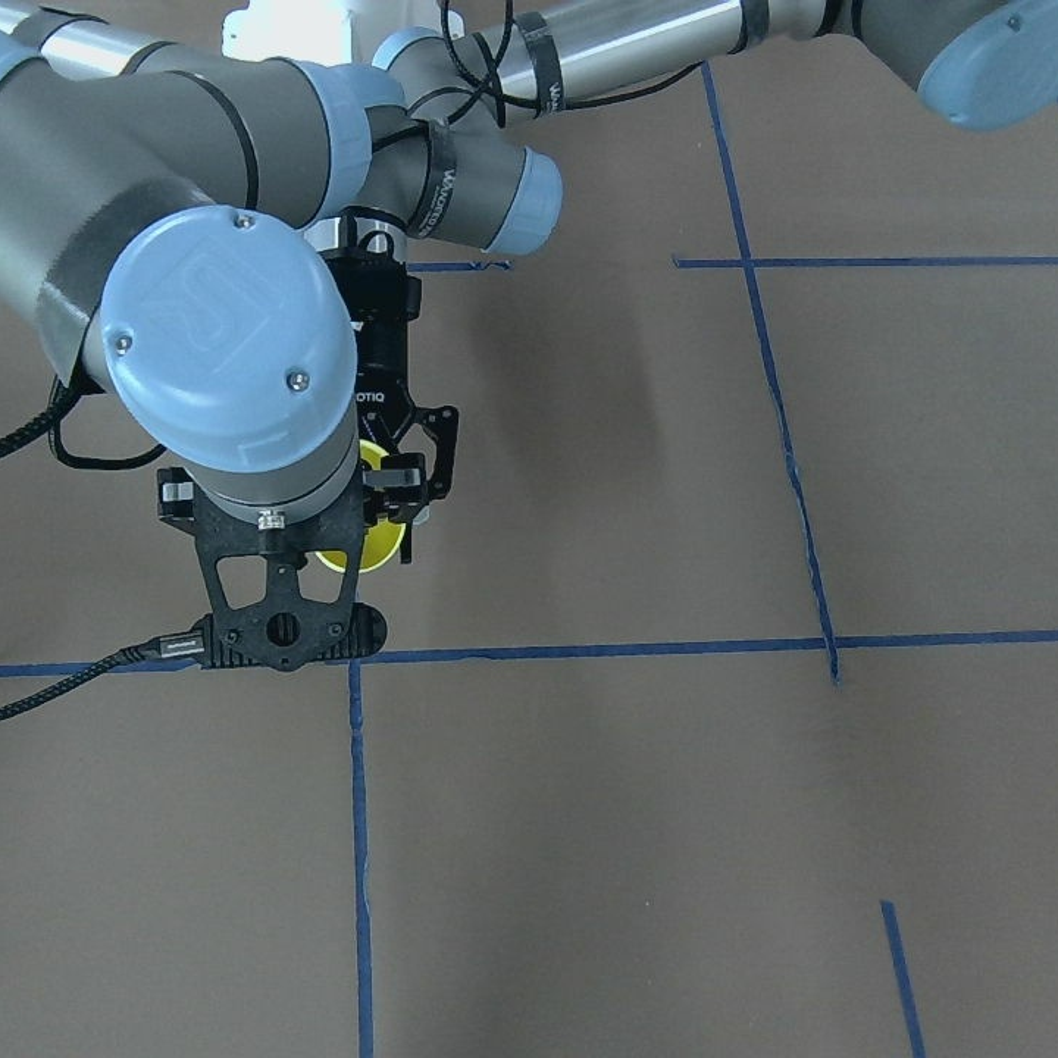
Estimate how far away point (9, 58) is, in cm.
34.5
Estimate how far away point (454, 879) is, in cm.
76.7
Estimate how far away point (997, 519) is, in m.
0.917
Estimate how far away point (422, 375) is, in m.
0.949
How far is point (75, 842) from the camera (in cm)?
76.6
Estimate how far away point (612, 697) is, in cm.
83.0
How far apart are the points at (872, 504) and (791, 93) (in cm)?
50.4
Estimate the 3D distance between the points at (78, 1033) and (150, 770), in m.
0.186
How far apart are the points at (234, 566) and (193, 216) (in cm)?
57.3
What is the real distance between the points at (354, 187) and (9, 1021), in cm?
61.7
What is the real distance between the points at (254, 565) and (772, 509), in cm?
46.1
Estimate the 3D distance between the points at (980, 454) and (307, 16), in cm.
73.5
